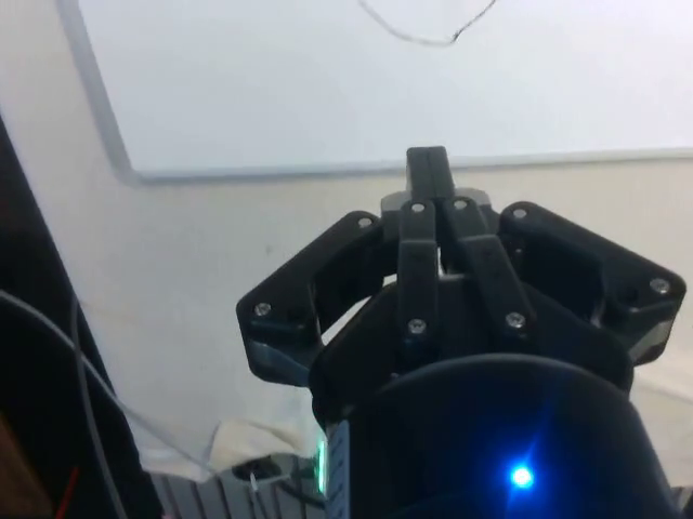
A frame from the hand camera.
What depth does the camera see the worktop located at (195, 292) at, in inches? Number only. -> 28.5
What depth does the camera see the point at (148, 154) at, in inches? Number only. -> 24.1
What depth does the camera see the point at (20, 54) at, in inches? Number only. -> 21.7
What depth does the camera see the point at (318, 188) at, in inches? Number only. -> 24.8
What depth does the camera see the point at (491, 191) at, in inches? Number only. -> 24.7
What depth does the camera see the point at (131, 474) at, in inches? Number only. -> 37.8
